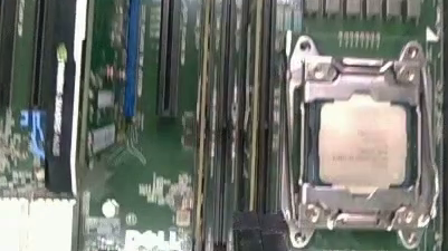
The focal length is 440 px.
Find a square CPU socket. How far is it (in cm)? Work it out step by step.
Pixel: (362, 129)
Opposite edges: (363, 95), (363, 192)
Size in pixels = 192 - 95 = 97 px
True size ≈ 4.7 cm
Distance from the camera = focal length × true size / size in pixels = 440 × 4.7 / 97 = 21.3 cm
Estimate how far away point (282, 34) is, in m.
0.224
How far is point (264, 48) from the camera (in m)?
0.220
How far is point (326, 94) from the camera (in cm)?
21.6
